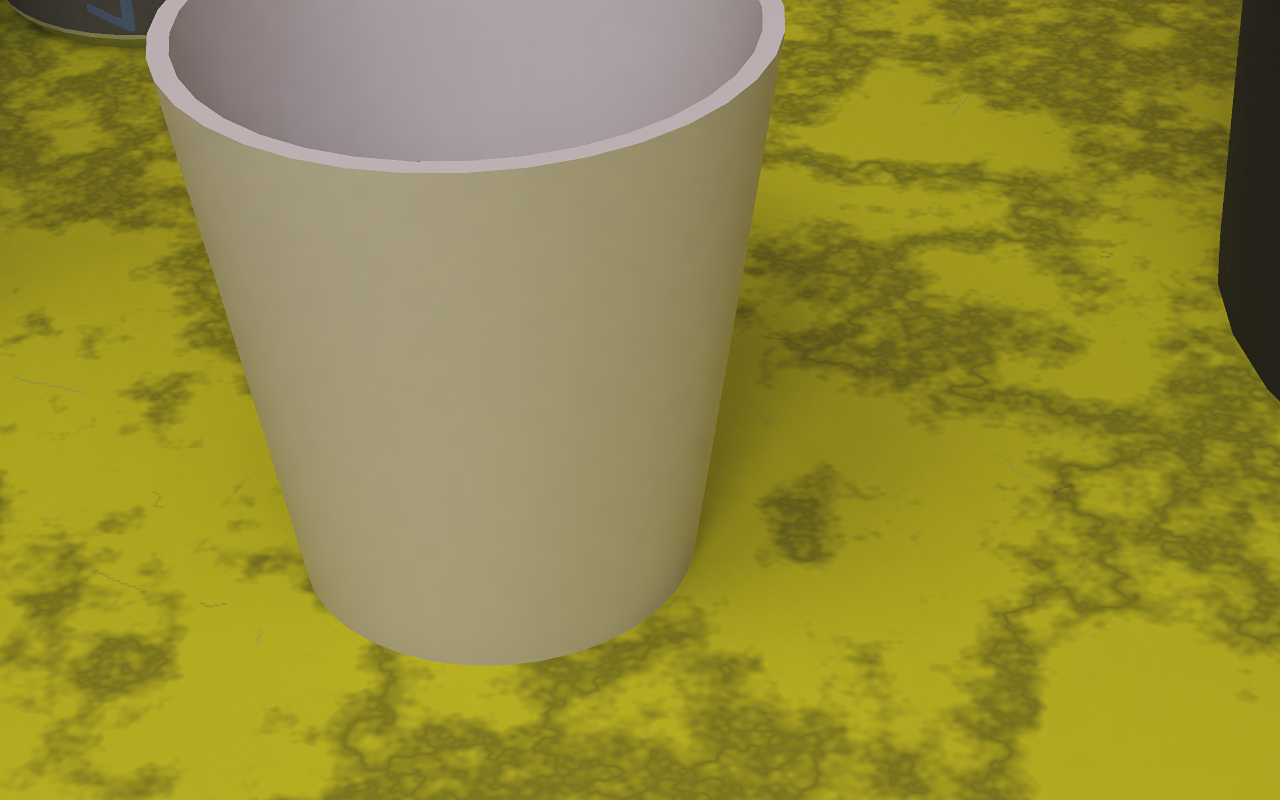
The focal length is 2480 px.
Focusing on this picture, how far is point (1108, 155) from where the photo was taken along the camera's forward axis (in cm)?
48.1

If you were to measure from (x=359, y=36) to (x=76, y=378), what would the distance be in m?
0.091

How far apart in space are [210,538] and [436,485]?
2.55 inches

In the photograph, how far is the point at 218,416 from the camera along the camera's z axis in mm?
412

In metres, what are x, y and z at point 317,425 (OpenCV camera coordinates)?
(-0.044, 0.003, 0.335)

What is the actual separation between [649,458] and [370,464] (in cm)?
3.8

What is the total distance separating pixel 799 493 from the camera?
39.1 cm

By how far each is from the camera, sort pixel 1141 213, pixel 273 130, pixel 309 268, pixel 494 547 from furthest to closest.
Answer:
pixel 1141 213, pixel 273 130, pixel 494 547, pixel 309 268

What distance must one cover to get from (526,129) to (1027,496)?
97mm

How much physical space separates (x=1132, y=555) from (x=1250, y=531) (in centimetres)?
2.0

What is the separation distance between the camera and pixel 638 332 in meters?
0.325

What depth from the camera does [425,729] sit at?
0.346 m

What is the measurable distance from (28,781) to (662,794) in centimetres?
8.7

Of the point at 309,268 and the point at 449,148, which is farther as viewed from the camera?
the point at 449,148

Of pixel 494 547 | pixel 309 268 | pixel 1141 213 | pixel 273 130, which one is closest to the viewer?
pixel 309 268

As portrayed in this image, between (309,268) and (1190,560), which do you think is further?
(1190,560)

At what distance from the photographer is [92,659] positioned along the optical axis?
36.1cm

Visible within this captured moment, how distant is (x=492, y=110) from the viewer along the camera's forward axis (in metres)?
0.380

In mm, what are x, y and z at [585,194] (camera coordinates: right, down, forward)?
(-7, -25, 304)

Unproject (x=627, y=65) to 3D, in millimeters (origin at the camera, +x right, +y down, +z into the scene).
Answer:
(-2, -50, 370)

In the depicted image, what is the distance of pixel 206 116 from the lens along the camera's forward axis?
0.312 metres

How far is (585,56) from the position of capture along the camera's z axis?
373 millimetres
